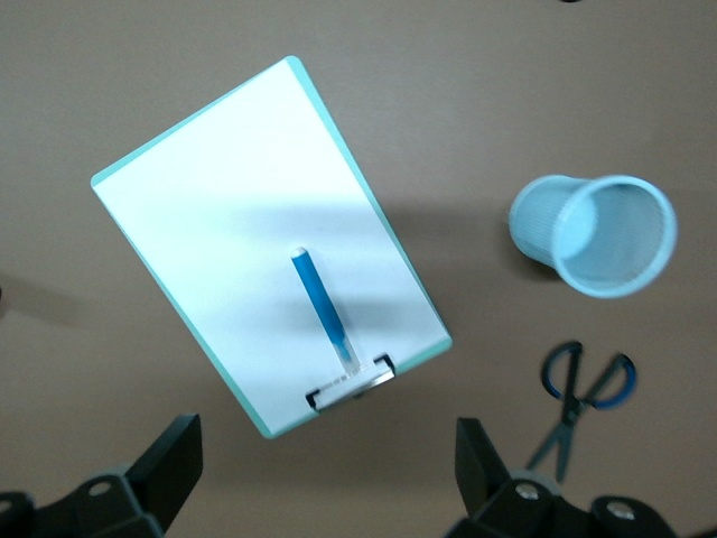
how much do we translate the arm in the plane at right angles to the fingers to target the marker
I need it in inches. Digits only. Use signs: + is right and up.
-0.9, 0.0
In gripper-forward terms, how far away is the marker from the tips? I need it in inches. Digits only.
9.8
